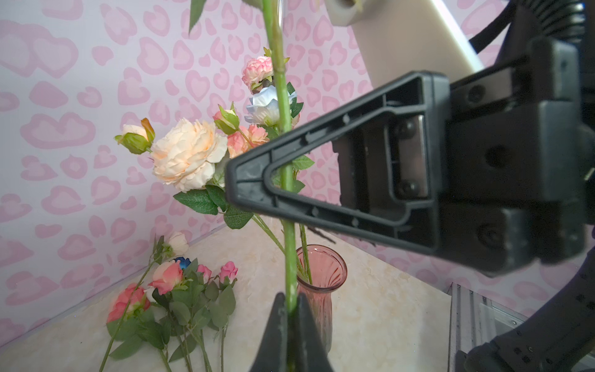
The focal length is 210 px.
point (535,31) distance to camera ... 4 in
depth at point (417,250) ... 3 in
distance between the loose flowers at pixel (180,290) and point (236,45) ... 26 in
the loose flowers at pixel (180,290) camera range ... 19 in
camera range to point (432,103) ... 3 in
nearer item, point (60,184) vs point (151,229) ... point (60,184)
